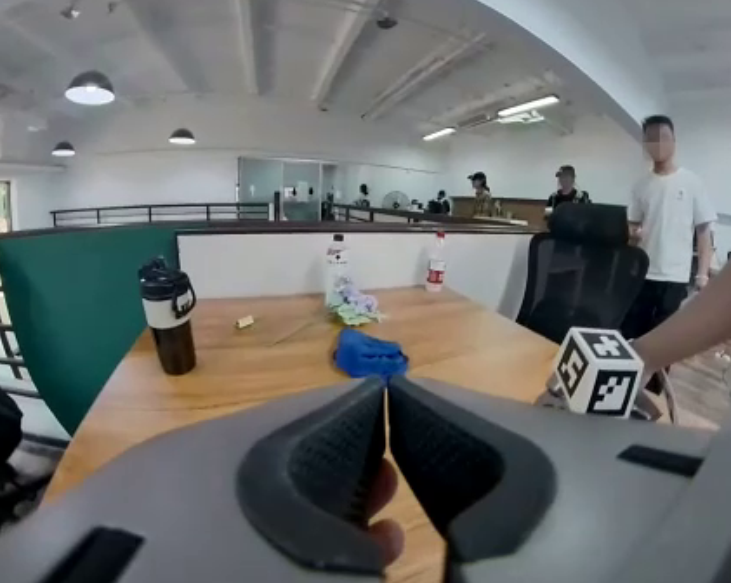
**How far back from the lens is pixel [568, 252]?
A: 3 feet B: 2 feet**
A: 3 feet

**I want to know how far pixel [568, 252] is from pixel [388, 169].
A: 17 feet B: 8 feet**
A: 17 feet

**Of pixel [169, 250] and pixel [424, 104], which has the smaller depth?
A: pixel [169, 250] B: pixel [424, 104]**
A: pixel [169, 250]

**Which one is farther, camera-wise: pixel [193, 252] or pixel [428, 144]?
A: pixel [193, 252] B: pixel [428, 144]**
B: pixel [428, 144]

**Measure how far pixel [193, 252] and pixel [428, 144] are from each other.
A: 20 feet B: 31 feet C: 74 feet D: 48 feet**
A: 20 feet

